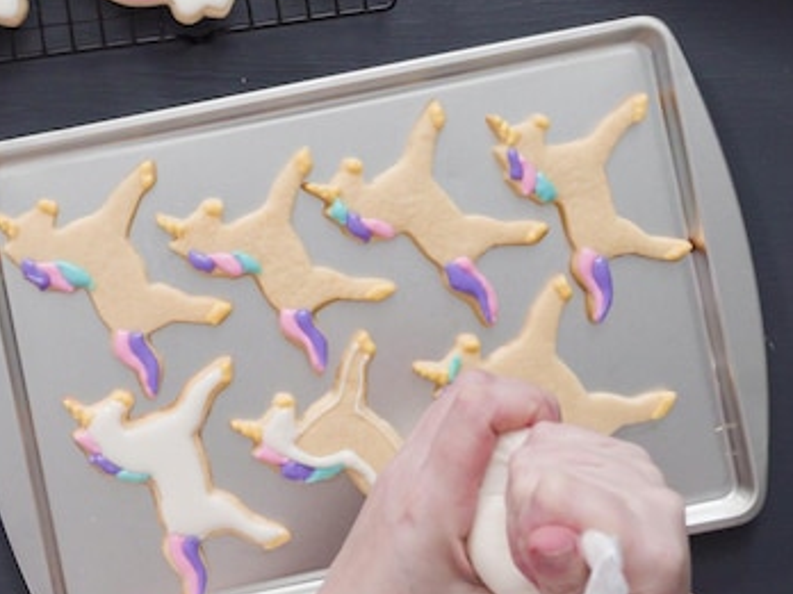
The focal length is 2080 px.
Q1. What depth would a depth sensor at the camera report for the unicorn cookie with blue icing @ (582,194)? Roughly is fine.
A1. Around 1.06 metres.

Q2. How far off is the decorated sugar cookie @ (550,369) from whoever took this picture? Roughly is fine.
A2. I'd say 1.06 metres.

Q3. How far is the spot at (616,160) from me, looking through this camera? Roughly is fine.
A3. Close to 1.07 metres.

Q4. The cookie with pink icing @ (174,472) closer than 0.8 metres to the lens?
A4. no

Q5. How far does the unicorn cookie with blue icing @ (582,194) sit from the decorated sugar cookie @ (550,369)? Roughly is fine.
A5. Somewhere around 0.09 metres.

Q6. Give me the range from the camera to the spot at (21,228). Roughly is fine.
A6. About 1.07 metres from the camera.

